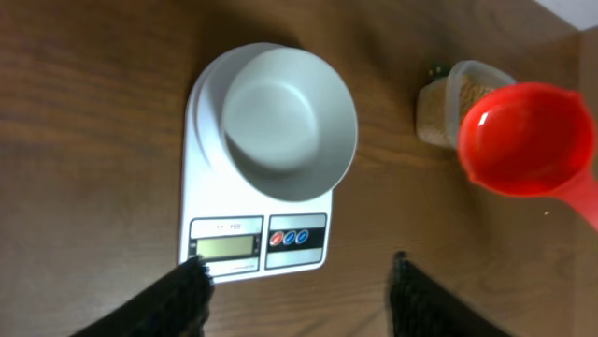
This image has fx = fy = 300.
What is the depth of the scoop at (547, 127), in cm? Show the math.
Physical span ≈ 6.3 cm
Edge pixels: (522, 197), (561, 89)
Span in the image = √((561 − 522)² + (197 − 89)²) = 115 px
Distance from the camera = focal length × physical span / span in the image = 300 × 6.3 / 115 = 16.4 cm
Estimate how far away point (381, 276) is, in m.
0.400
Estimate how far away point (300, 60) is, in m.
0.241
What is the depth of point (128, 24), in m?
0.250
